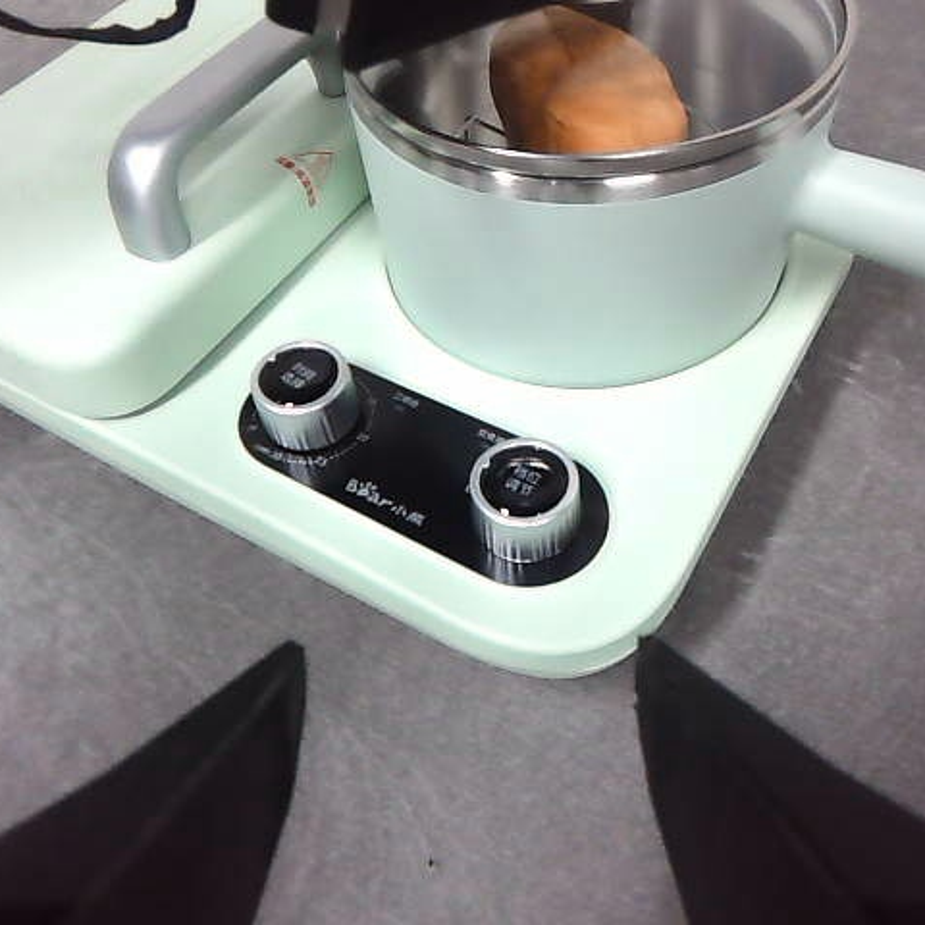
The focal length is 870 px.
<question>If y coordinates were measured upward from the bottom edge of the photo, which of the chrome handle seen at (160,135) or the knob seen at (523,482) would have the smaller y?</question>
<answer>the knob</answer>
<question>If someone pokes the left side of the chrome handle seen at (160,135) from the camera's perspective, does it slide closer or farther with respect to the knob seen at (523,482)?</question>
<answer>closer</answer>
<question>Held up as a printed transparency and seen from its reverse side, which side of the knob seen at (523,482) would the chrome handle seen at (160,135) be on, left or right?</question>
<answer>right</answer>
